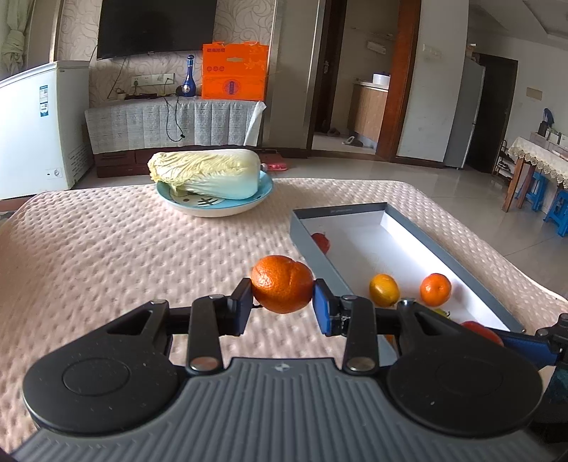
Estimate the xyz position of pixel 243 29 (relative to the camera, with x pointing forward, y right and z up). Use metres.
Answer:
(1.640, -0.308, 1.499)

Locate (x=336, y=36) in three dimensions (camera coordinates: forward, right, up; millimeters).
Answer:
(2814, 697, 2458)

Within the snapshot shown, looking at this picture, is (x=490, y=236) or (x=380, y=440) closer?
(x=380, y=440)

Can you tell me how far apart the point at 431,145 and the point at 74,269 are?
3281mm

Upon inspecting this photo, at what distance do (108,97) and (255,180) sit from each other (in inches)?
79.30

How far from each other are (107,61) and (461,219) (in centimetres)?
306.4

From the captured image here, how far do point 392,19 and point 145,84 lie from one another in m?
3.439

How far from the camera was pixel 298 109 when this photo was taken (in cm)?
208.3

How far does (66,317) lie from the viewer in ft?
0.651

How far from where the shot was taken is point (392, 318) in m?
0.090

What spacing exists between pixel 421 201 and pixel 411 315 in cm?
55.4

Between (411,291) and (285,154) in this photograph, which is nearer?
(411,291)

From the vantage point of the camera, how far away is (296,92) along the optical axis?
6.547ft

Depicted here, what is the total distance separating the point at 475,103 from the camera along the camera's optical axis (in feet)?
8.223

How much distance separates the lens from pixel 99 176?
1.555m

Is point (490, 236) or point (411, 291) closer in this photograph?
point (411, 291)

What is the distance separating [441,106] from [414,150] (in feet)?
2.124

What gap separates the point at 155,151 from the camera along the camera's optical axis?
158.6 centimetres

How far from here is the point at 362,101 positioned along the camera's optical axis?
10.266ft

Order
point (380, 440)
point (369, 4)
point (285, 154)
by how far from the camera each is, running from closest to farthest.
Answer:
point (380, 440) < point (285, 154) < point (369, 4)

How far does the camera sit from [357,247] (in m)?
0.371

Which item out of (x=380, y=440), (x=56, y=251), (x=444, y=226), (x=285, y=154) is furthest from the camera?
(x=285, y=154)

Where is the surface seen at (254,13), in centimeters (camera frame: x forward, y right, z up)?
(158.0, -22.9, 162.9)
